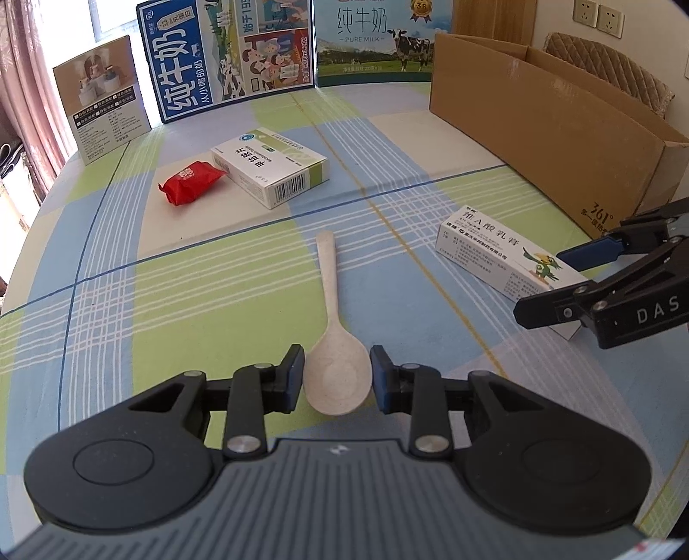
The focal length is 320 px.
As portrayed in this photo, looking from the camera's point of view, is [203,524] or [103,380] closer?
[203,524]

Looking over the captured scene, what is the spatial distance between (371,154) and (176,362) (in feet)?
0.929

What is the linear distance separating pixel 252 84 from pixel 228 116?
82 millimetres

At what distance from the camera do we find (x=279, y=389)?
0.334 ft

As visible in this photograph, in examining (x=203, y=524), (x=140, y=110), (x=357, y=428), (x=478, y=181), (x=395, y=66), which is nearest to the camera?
(x=203, y=524)

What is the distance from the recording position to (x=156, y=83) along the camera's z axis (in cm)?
38.6

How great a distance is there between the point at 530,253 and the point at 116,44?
0.578m

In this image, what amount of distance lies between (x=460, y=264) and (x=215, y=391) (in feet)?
0.632

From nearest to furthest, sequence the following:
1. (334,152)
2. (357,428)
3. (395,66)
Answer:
(357,428), (334,152), (395,66)

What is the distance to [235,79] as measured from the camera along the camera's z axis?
0.446m

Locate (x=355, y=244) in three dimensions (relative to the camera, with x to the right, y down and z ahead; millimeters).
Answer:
(13, -22, 247)

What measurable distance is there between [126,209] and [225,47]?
1.026 ft

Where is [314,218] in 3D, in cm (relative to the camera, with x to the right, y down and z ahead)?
(-2.0, -4.6, 26.8)

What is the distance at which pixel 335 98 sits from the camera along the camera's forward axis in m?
0.469

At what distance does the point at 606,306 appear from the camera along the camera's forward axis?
0.100 metres

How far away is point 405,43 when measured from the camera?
18.80 inches

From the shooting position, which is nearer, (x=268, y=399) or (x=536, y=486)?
(x=536, y=486)

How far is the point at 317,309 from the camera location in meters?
0.207

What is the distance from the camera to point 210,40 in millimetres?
376

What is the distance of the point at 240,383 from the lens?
8.9 centimetres

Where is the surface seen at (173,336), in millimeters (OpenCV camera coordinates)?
(-111, 42, 193)

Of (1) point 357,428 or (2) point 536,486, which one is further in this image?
(1) point 357,428

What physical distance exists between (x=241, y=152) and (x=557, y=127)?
0.319m
